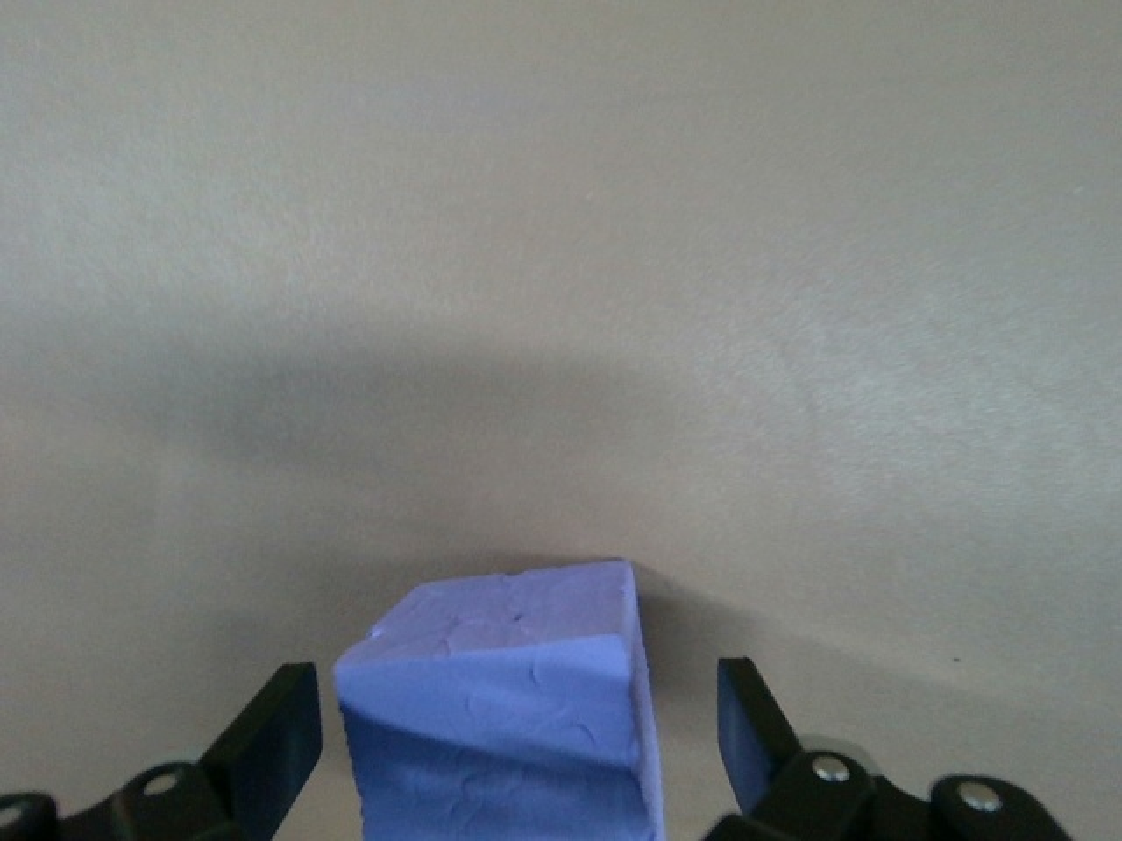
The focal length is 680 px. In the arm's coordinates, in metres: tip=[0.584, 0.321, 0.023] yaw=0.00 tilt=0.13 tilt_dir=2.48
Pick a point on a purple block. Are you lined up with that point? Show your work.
Purple block: pixel (497, 692)
Going straight down, the gripper lands at: (520, 670)
Gap right in the image ≈ 0.002 m
Gap up in the image ≈ 0.012 m (as if seen from straight overhead; perspective puts the point's pixel below the landing spot)
Image right, in the arm's axes = (cos(yaw), sin(yaw)) = (cos(0.00), sin(0.00)) = (1.000, 0.000)
Image up, in the arm's axes = (-sin(yaw), cos(yaw)) = (0.000, 1.000)
Move = gap right * image right + gap up * image up = 0.002 * (1.000, 0.000) + 0.012 * (0.000, 1.000) = (0.002, 0.012) m
Target = tip + move = (0.584, 0.321) + (0.002, 0.012) = (0.586, 0.333) m
Distance to move = sqrt(0.002^2 + 0.012^2) = 0.012 m
Lined up (within 0.02 m)? 0.012 < 0.02, so yes
